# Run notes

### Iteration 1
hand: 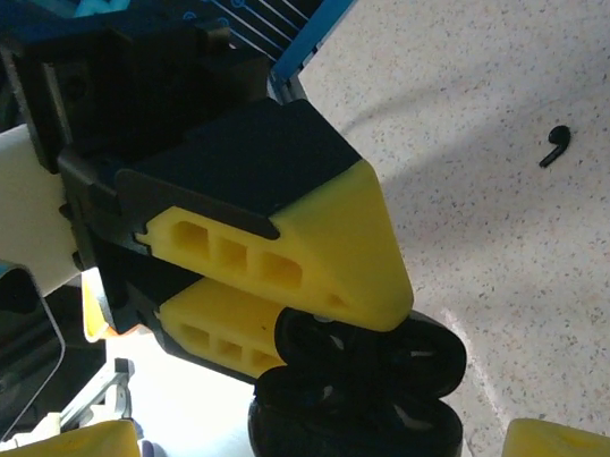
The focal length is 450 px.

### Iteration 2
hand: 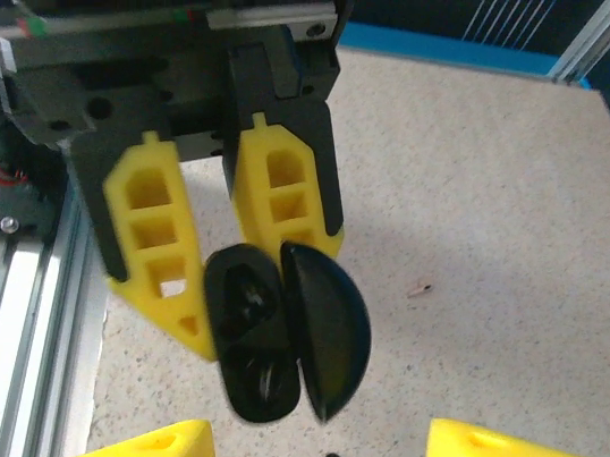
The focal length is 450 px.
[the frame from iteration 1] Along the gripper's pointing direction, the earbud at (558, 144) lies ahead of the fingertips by 28.0cm.
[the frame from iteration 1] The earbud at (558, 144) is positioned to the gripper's right.
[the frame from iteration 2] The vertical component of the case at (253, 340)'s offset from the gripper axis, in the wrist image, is 0.7cm up.
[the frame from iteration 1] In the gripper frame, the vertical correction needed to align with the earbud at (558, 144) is 1.4cm up.
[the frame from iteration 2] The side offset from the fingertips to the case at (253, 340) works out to 1.7cm left.
